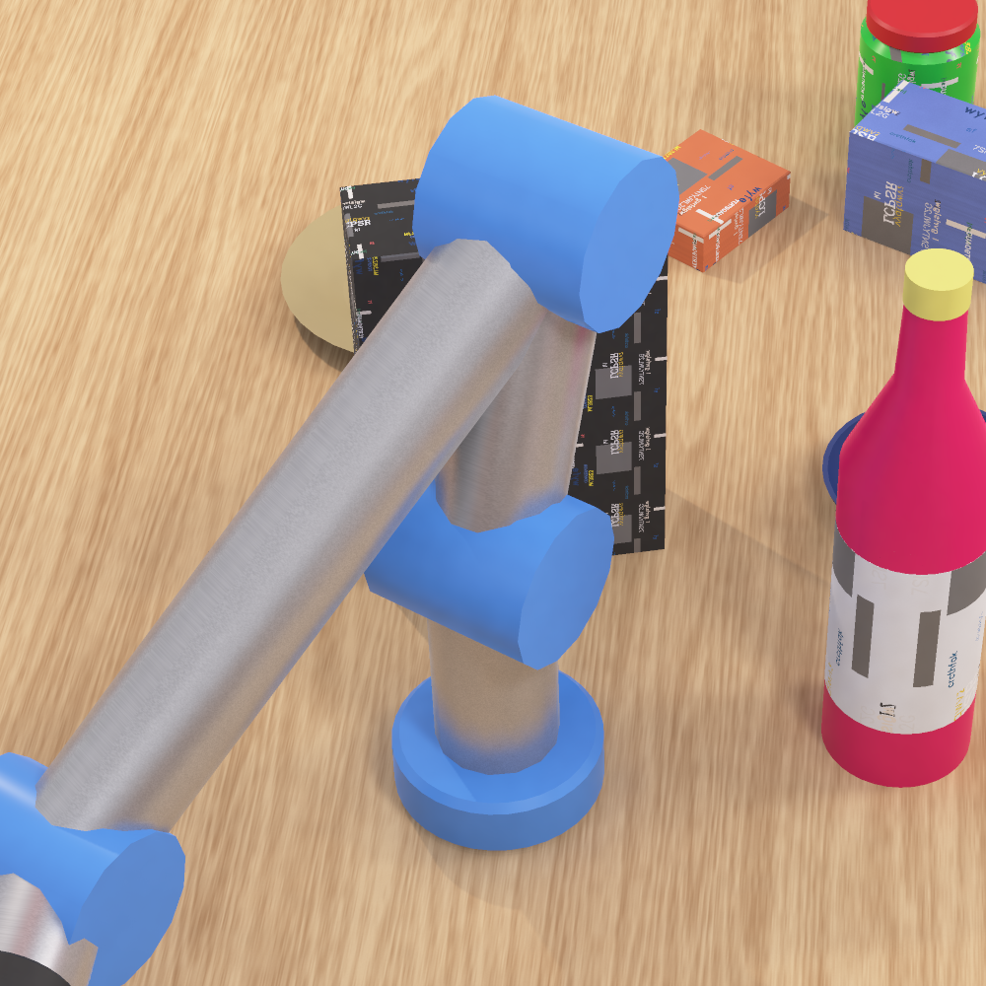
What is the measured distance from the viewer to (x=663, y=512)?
1.52m

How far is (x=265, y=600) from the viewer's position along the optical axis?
1.23m

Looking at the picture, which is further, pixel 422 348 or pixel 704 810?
pixel 704 810

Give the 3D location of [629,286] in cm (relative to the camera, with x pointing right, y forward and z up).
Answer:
(6.0, 123.3, 9.1)

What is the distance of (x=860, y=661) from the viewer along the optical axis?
1359 mm

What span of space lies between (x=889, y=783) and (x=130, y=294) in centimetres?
59.0

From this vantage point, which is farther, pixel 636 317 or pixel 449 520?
pixel 636 317

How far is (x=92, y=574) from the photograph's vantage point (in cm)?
154.0

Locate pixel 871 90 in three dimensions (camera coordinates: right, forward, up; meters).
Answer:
(0.238, 1.763, 0.254)

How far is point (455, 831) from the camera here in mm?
1379

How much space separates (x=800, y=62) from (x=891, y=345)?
0.30 metres

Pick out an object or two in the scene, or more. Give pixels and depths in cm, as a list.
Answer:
- bottle (911,550): 129.6 cm

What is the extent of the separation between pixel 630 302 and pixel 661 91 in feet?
2.13

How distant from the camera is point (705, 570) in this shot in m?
1.53

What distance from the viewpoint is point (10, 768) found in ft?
4.17

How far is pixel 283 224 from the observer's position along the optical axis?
176.7 centimetres

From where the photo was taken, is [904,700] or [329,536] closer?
[329,536]

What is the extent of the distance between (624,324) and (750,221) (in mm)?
330
